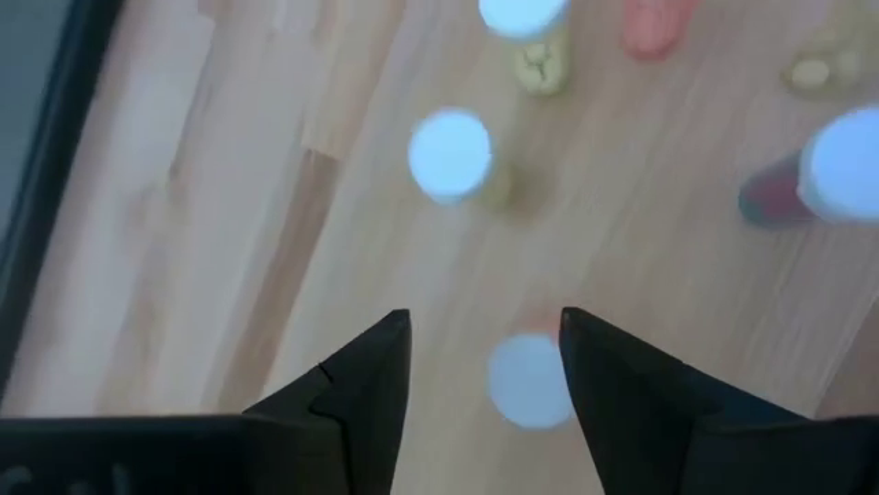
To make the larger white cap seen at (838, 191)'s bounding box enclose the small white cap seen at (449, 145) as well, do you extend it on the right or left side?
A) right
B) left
B
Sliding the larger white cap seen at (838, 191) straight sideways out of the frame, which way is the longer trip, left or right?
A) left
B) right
A
